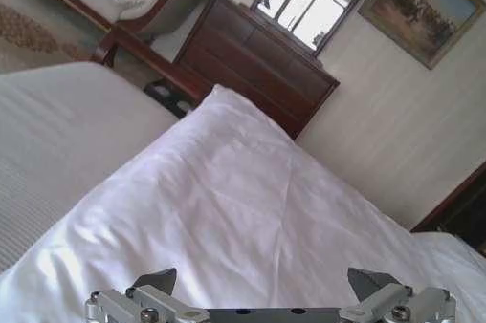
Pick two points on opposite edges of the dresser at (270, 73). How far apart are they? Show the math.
Physical size ≈ 112.6 cm
Edges: (195, 26), (321, 104)
Size in the image = √((321 - 195)² + (104 - 26)²) = 148 px
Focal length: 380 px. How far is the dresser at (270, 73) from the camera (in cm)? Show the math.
Distance from the camera = focal length · physical size / size in the image = 380 · 112.6 / 148 = 289.1 cm
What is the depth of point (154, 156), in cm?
85.2
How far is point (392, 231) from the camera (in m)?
1.504
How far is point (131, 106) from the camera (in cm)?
131.9
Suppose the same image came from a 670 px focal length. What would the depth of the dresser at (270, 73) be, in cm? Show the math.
Distance from the camera = focal length · physical size / size in the image = 670 · 112.6 / 148 = 509.7 cm
